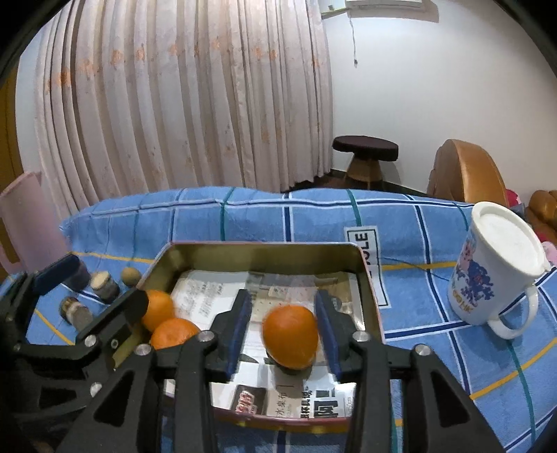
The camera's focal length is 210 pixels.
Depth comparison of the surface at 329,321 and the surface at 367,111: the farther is the surface at 367,111.
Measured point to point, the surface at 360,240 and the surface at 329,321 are 14.7 centimeters apart.
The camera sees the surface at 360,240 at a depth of 21.6 centimeters.
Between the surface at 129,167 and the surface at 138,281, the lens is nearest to the surface at 138,281.
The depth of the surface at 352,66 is 159.8 centimeters.
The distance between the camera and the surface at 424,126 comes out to 155.7 centimeters.
